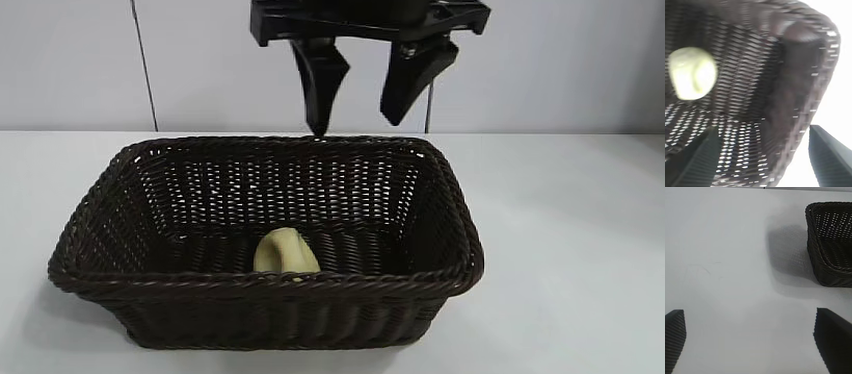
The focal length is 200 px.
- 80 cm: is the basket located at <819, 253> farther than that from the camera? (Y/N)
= N
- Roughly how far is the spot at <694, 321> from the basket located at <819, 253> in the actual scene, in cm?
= 23.5
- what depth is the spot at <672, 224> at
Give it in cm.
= 45.2
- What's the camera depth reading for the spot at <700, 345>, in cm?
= 29.5
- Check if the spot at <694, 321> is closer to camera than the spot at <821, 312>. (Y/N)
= N
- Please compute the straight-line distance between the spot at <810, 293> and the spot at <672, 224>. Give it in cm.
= 33.8
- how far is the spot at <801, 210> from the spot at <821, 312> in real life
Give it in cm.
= 46.6
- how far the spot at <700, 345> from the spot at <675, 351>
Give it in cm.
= 20.1
